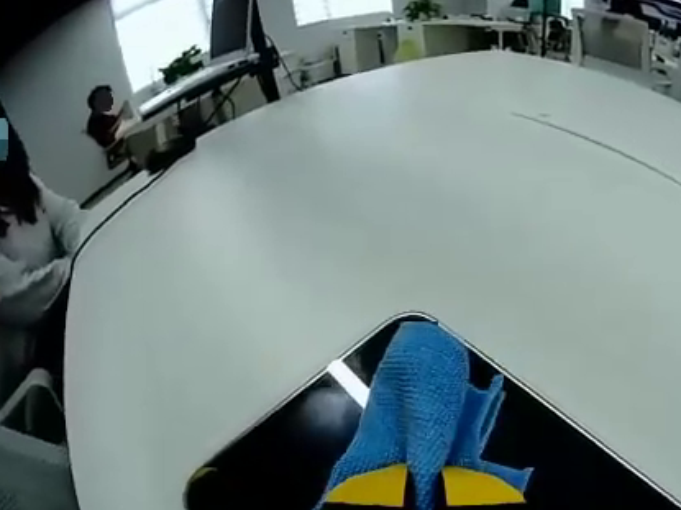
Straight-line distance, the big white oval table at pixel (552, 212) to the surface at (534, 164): 80 mm.
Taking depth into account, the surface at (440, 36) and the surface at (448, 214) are 3895 mm apart.
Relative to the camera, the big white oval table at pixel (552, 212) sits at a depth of 216 mm.
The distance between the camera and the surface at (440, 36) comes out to 3158 mm.
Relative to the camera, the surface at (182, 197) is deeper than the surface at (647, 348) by 261 mm.
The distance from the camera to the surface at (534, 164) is 273 mm.
